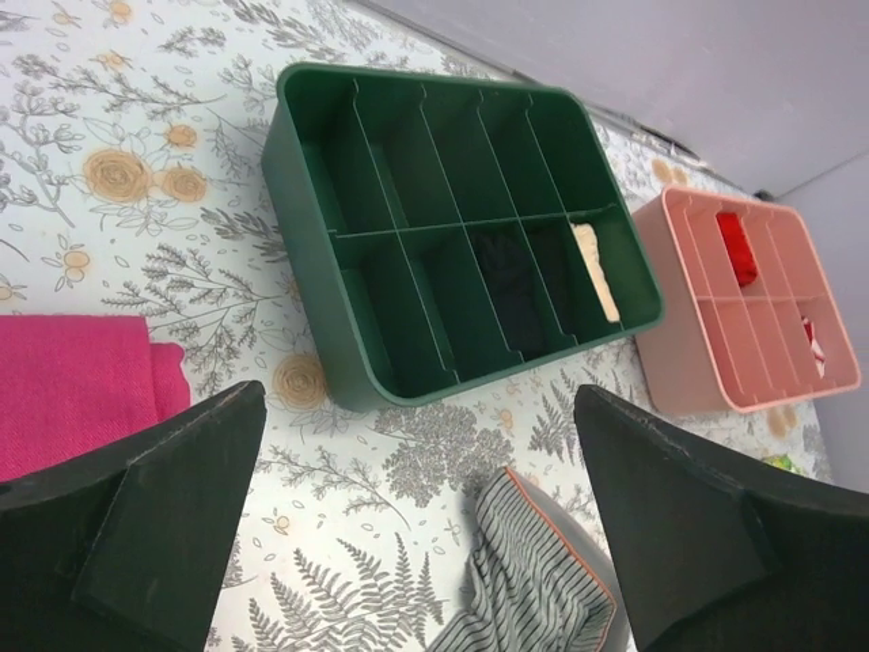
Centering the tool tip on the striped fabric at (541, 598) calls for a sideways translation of 0.090 meters to the right.
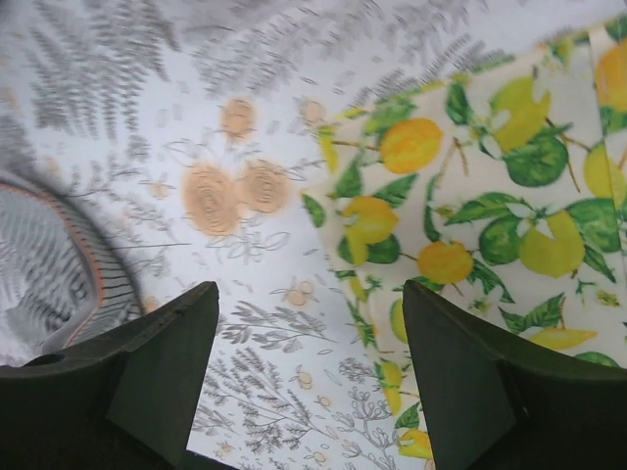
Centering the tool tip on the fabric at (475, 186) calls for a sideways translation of 0.063 meters to the right.
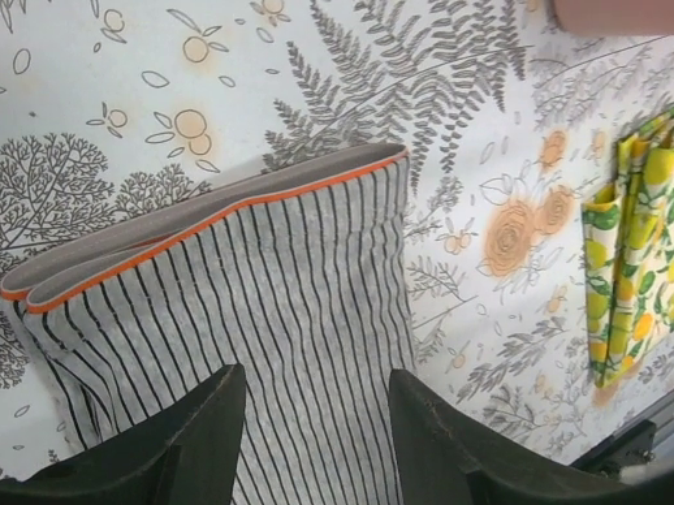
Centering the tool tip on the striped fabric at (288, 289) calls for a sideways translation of 0.012 meters to the left.
